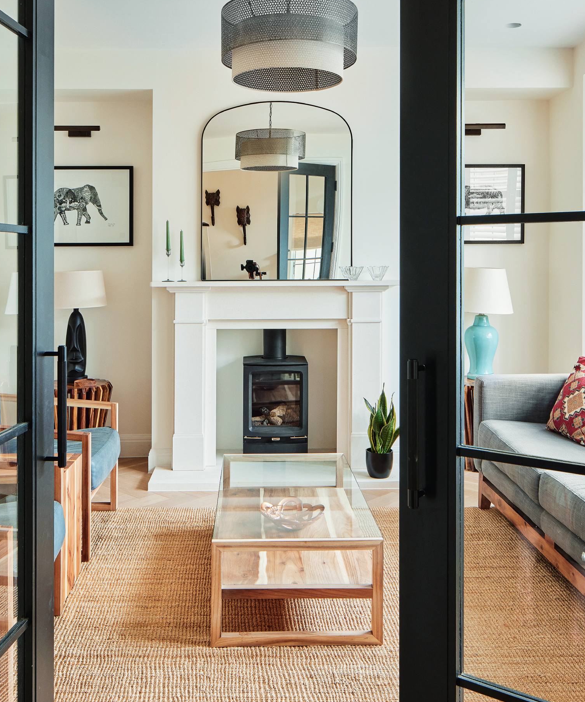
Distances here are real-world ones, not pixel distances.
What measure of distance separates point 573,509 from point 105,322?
14.4 feet

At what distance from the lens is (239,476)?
3.40 m

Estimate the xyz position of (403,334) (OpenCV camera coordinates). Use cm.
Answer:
(20, -3, 128)

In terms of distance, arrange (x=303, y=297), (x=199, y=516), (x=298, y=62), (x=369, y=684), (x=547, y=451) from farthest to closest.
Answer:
(x=303, y=297), (x=199, y=516), (x=298, y=62), (x=369, y=684), (x=547, y=451)

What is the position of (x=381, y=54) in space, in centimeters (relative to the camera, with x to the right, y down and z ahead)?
(59, -195, 458)

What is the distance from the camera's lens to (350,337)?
15.3ft

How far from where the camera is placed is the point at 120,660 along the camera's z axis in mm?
2360

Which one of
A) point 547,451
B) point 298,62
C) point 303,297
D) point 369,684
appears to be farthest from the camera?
point 303,297

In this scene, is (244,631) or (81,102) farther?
(81,102)

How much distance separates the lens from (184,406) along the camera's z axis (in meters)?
4.60

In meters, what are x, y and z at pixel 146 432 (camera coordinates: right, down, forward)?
(-1.06, 0.59, 5.17)

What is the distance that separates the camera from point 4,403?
1254mm

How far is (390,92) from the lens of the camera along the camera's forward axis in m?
4.62

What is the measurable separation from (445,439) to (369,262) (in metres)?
3.61

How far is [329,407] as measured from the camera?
5071 millimetres

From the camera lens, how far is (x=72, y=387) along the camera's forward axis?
4.56 metres

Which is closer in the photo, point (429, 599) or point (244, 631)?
point (429, 599)

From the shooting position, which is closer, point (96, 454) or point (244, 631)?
point (244, 631)

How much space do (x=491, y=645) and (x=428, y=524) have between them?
0.69 ft

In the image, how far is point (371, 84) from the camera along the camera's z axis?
15.2 feet

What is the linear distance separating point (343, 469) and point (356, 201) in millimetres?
2006

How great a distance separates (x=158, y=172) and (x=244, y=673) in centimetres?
330

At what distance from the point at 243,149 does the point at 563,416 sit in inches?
153
